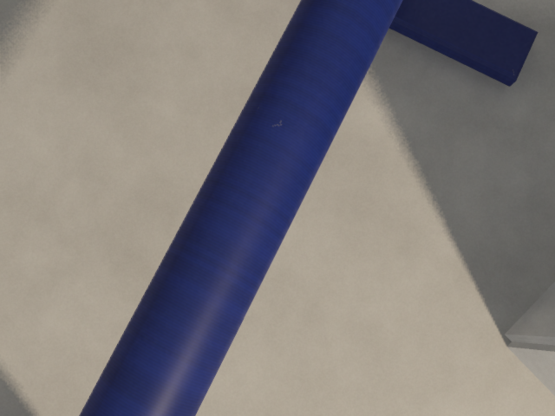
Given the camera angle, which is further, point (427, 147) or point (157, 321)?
point (427, 147)

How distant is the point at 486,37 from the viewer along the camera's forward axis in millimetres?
326

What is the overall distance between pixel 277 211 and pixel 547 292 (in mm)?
227

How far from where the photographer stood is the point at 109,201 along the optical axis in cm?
31.4

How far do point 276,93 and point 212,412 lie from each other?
205 millimetres

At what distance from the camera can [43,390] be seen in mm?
297

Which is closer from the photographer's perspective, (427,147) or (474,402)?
(474,402)

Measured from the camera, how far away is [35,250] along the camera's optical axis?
0.308 meters

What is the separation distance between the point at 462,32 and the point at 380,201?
9.6 centimetres

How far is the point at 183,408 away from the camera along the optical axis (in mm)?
127

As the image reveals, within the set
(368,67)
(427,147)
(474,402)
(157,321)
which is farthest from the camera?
(427,147)

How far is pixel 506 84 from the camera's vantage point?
13.09 inches

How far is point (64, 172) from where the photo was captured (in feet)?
1.035

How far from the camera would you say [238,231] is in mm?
130

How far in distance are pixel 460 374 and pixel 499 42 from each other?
16.8 cm

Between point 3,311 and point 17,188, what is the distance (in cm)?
5.9

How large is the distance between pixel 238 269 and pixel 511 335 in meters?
0.218

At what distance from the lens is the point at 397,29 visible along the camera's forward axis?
0.332 metres

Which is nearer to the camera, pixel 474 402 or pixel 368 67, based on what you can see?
pixel 368 67

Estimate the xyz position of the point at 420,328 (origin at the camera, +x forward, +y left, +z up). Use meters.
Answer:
(0.311, -0.069, -0.058)

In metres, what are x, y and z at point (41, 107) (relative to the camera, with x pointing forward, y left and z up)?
(0.320, 0.118, 0.050)

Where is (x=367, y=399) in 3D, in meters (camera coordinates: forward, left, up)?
(0.304, -0.043, -0.091)

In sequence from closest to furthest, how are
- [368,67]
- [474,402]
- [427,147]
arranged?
[368,67]
[474,402]
[427,147]
